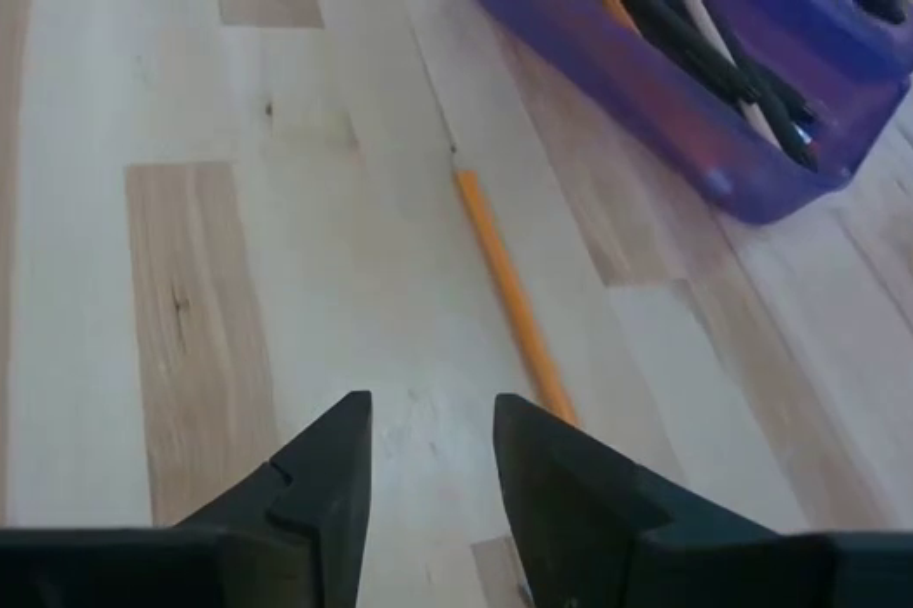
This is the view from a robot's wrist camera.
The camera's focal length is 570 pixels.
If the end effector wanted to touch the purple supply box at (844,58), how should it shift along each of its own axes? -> I can touch the purple supply box at (844,58) with my fingertips by moving 24 centimetres to the right, 8 centimetres up and 24 centimetres forward.
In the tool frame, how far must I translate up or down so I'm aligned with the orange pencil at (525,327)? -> The TCP, moving up or down in the gripper's own frame to center on the orange pencil at (525,327), needs to go 2 centimetres down.
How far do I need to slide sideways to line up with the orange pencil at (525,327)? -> Measured left/right from the fingertips, the orange pencil at (525,327) sits 4 centimetres to the right.
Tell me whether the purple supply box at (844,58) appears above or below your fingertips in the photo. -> The purple supply box at (844,58) appears above the fingertips in the photo.
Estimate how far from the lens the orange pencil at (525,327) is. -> In this image, the depth of the orange pencil at (525,327) is roughly 21 centimetres.
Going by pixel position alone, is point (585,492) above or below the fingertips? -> In the picture, point (585,492) is below the fingertips.
